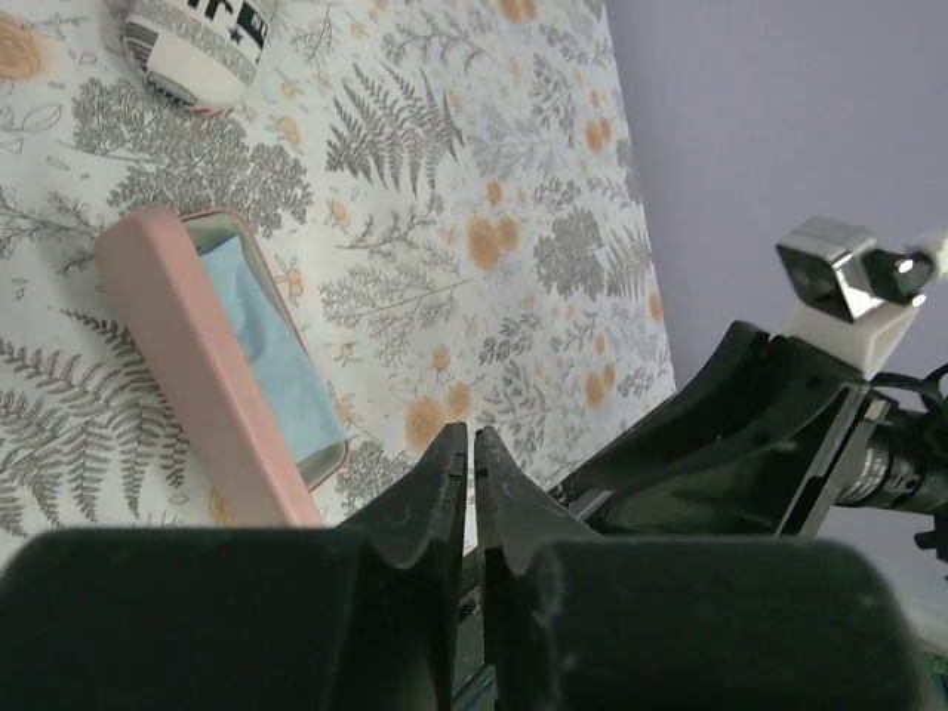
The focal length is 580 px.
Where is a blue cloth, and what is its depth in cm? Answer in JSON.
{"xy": [291, 384], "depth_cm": 33.8}
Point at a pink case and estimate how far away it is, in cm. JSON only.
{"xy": [156, 280], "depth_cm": 22.3}
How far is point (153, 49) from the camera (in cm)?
27.3
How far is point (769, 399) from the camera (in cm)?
28.9
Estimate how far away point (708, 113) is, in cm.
73.5
